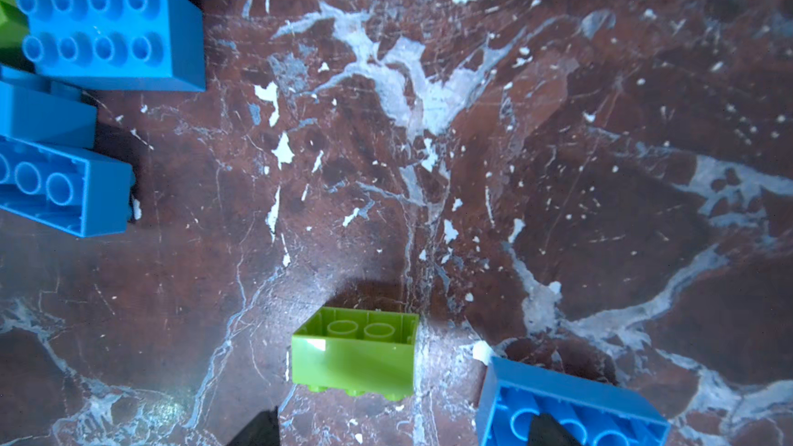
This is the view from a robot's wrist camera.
quick one: does the blue lego at (47, 121) have to move left or right to line up with the gripper?

Right.

State whether the blue studded plastic brick at (608, 416) lies to the right or left of the lime green lego at (351, 347) as seen in the image.

Right.

Toward the blue studded plastic brick at (608, 416) in the image: is the lime green lego at (351, 347) moved up or down?

Down.

Quick question: up or down in the image to get the gripper closer to the blue lego at (47, 121)?

Up.

Does the gripper undershoot the blue lego at (47, 121) with its fingertips when it advances 0.2 metres in its pointing direction?

No.

